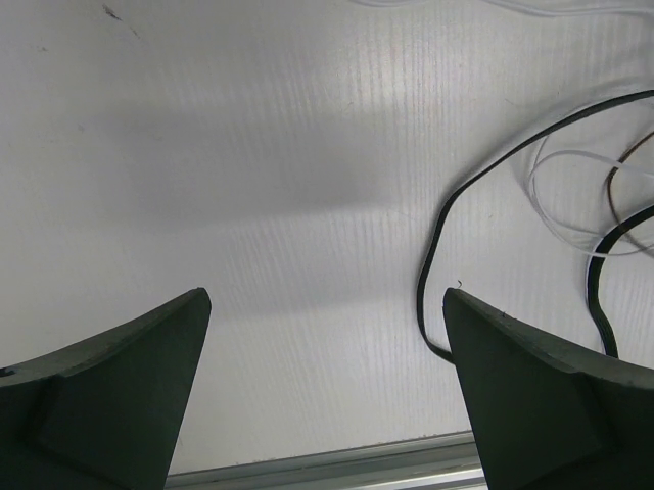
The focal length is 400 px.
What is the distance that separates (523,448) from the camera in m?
0.086

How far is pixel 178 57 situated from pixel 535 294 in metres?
0.219

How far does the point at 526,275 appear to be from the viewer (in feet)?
0.710

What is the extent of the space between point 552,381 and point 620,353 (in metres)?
0.223

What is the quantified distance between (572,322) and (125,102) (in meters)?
0.266

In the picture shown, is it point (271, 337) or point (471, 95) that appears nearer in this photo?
point (471, 95)

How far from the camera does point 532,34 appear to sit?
6.50 inches

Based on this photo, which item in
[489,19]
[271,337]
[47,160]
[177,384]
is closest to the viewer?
[177,384]

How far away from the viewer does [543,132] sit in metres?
0.182

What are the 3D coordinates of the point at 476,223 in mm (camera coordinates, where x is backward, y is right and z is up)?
(-203, 85, 18)

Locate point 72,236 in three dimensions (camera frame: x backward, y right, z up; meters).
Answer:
(-0.202, -0.120, 0.011)

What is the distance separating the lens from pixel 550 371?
0.248ft

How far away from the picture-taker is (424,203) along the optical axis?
0.198 meters

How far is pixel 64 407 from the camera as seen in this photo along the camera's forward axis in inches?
2.81

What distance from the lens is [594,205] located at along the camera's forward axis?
19.9 centimetres

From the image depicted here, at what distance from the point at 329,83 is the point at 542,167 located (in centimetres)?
11.2

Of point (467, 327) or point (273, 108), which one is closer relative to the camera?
point (467, 327)

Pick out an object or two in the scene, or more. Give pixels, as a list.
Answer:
- black cable [427,264]
